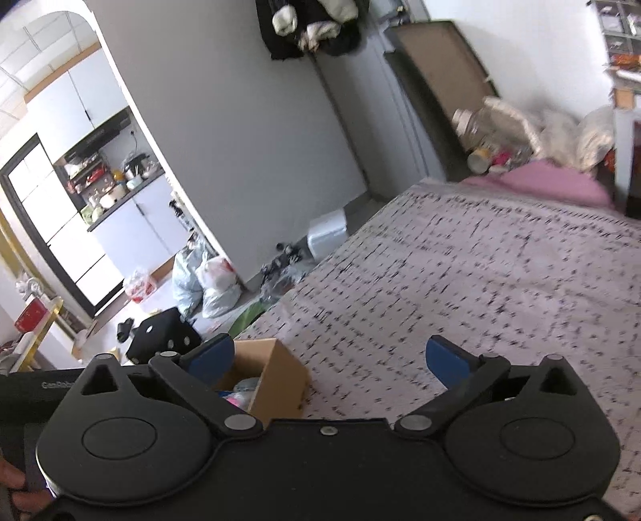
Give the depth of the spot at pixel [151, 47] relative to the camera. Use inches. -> 34.6
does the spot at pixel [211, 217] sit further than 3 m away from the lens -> No.
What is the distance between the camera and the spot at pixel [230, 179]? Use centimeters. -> 130.2
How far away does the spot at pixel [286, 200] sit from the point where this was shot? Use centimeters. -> 149.4
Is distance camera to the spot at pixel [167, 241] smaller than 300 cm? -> Yes.
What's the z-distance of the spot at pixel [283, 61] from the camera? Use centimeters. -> 123.8
